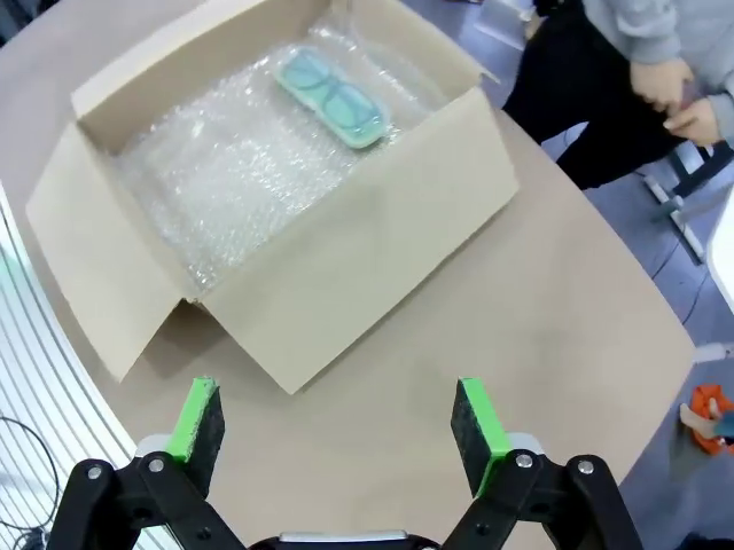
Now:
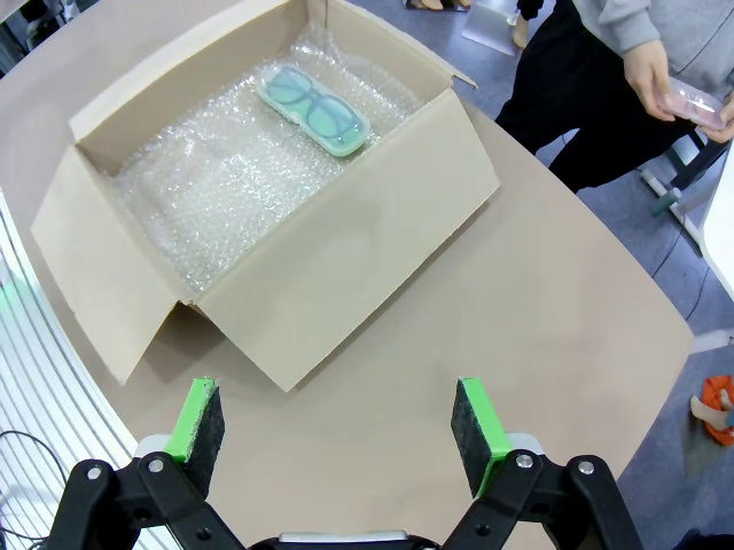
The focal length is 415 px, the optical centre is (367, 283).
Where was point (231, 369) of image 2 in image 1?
[232, 367]
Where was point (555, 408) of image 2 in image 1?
[559, 420]
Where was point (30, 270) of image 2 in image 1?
[22, 250]
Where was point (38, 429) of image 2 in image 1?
[27, 416]
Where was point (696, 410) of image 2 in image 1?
[685, 417]
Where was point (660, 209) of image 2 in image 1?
[661, 215]
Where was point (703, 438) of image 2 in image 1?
[690, 445]
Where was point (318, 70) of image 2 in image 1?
[337, 55]
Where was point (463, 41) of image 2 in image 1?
[476, 33]
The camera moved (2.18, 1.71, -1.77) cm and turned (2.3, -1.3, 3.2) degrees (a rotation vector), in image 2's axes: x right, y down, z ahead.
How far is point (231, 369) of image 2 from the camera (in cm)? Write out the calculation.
In image 1: (232, 367)
Lens distortion: too large to triangulate
Depth ≈ 41.2 cm
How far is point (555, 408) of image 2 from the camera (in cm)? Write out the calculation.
In image 1: (559, 420)
Lens distortion: too large to triangulate
Depth ≈ 42.3 cm
